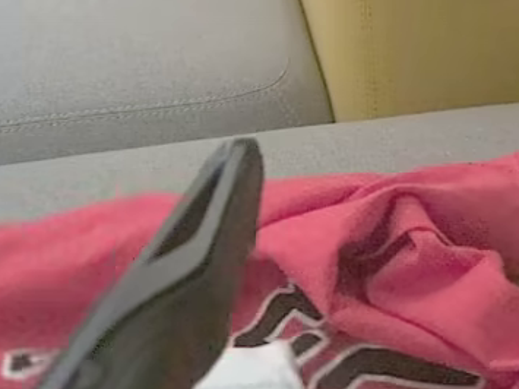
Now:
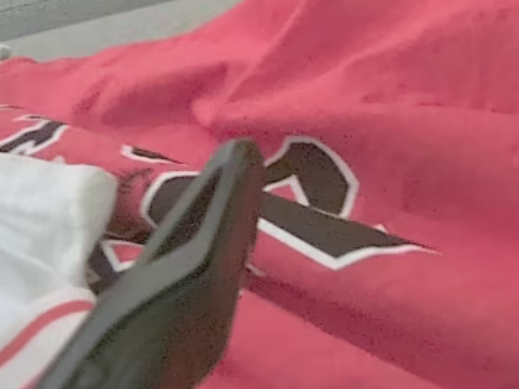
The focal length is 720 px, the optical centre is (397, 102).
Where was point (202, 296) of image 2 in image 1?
on the gripper
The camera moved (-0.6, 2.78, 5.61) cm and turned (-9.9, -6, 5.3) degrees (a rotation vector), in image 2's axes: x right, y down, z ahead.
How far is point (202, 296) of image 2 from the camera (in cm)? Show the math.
Same point in image 1: it moves with the camera, so can't triangulate
Depth ≈ 8.2 cm
